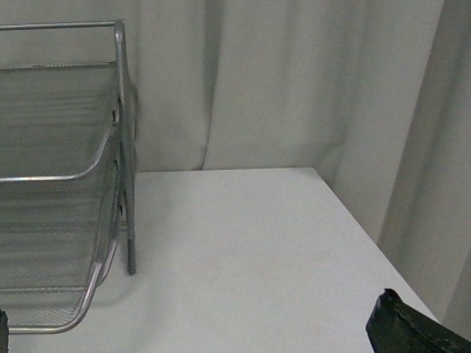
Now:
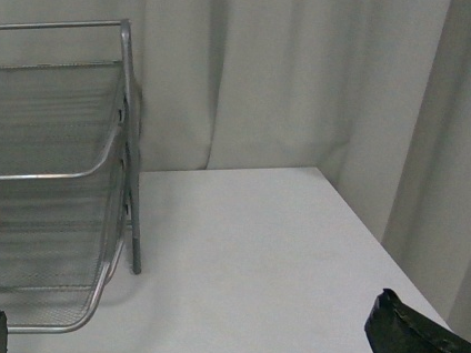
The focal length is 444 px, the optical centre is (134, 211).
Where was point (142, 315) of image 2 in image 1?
[137, 316]
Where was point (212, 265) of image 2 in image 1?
[207, 266]
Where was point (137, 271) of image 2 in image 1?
[131, 272]
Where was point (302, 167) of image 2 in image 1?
[298, 167]
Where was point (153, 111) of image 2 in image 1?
[149, 112]
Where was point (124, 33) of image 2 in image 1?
[118, 34]
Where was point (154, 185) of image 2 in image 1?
[150, 186]
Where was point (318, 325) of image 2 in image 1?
[312, 325]
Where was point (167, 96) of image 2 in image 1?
[162, 96]
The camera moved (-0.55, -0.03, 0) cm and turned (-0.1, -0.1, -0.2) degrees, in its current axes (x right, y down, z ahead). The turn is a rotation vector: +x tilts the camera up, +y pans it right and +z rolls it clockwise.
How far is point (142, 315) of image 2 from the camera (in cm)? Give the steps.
Match in image 1: (137, 316)
Lens distortion: small
Without the rotation = (137, 316) rotated by (0.1, 0.1, 0.2) degrees = (137, 315)
Parallax in x = 137 - 142 = -5 px, too small to triangulate
Depth by eye ≈ 47.0 cm
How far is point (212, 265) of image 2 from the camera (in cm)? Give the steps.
Match in image 1: (207, 266)
Lens distortion: small
Without the rotation = (207, 266) rotated by (0.1, 0.1, 0.2) degrees = (208, 265)
Parallax in x = 208 - 212 = -4 px, too small to triangulate
Depth by eye ≈ 54.0 cm
